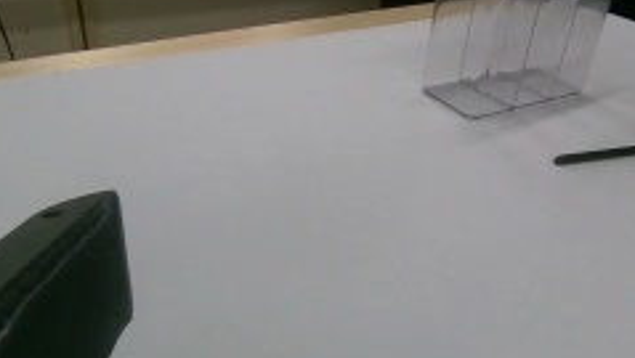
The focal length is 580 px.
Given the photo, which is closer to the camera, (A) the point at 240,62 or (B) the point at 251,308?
(B) the point at 251,308

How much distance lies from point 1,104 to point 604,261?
372mm

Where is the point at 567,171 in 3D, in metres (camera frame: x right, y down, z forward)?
(0.155, -0.005, 0.351)

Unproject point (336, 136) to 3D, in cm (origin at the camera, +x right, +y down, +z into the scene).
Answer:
(1.2, -2.7, 37.2)

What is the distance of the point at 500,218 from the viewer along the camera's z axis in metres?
0.304

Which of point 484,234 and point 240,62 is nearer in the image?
point 484,234

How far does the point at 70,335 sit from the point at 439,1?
0.373 meters

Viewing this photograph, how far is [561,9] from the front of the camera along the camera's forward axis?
389 millimetres

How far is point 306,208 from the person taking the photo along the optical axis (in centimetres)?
30.4

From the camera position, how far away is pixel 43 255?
0.072 meters

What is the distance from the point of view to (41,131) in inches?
14.00

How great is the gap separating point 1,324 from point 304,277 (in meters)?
0.201

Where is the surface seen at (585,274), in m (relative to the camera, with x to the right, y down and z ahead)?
(0.128, 0.046, 0.270)

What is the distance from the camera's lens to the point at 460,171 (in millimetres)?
344

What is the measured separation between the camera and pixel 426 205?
12.26 inches

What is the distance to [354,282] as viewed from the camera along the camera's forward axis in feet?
0.844

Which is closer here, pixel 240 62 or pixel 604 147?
pixel 604 147

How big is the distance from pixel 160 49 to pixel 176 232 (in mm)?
313

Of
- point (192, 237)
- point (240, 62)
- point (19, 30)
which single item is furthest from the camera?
point (19, 30)

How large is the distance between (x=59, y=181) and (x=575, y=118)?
346mm

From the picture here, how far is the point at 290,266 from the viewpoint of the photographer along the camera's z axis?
264 mm

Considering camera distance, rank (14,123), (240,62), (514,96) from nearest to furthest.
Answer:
(14,123), (514,96), (240,62)

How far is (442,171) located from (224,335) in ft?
0.568
